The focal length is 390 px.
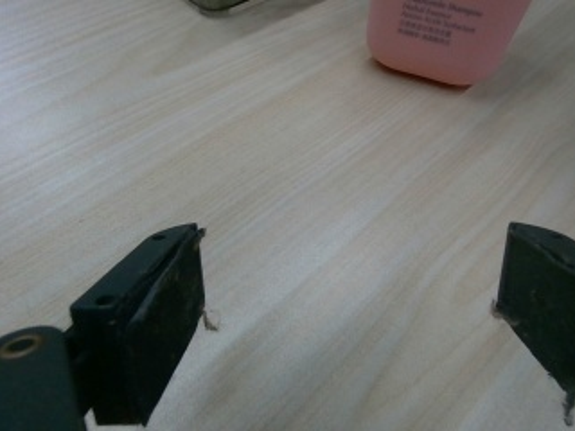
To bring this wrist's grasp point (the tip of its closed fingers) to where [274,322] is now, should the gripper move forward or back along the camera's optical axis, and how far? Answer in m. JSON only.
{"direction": "forward", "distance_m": 0.019}

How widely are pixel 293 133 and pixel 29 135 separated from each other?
11.4 centimetres

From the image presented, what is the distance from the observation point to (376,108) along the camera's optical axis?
0.191 metres

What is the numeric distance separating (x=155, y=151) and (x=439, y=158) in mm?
126

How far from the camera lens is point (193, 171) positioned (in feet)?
0.549

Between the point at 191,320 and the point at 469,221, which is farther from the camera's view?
the point at 469,221

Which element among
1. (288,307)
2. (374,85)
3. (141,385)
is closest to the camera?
(141,385)

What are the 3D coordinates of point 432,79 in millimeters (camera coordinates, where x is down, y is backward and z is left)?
(-74, -205, -79)

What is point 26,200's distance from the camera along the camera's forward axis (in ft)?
0.520

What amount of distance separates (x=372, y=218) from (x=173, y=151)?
0.296 ft

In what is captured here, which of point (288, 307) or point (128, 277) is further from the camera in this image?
point (288, 307)

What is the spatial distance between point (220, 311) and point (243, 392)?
27mm

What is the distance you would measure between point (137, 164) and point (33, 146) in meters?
0.046

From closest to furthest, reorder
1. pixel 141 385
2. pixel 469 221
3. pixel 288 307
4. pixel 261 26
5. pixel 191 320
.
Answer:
1. pixel 141 385
2. pixel 191 320
3. pixel 288 307
4. pixel 469 221
5. pixel 261 26

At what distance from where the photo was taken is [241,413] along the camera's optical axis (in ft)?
0.381

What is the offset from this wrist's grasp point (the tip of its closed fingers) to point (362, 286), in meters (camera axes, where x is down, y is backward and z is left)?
(0.018, -0.026, -0.007)

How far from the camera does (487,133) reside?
0.601 ft

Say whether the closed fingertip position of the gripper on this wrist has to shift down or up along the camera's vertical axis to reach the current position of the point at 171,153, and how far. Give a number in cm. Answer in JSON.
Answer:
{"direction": "up", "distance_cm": 3.4}

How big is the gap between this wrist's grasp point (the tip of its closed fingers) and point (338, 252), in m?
0.035

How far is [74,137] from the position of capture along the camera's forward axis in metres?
0.177

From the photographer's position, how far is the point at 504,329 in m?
0.129

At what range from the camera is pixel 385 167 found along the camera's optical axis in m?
0.170

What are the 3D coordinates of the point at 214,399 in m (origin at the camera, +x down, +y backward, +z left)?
(0.055, -0.118, 0.021)

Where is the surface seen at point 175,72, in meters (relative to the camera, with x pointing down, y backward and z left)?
(-0.073, -0.204, 0.056)

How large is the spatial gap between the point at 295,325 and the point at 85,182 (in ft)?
0.338

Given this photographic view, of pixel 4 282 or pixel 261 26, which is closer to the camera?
pixel 4 282

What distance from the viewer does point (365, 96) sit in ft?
0.644
